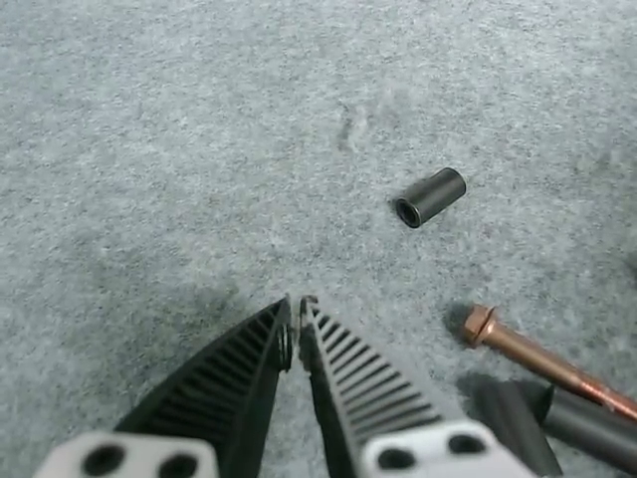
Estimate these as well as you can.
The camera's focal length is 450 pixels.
> How big is the lone sleeve along its longest side? Tell me briefly.
Somewhere around 3.8 centimetres.
> What's the actual width across the lone sleeve? Tell me briefly.
Best guess: 2.0 centimetres.
> Please report the distance between the lens and the bolt. Tell me briefly.
18.0 centimetres from the camera.
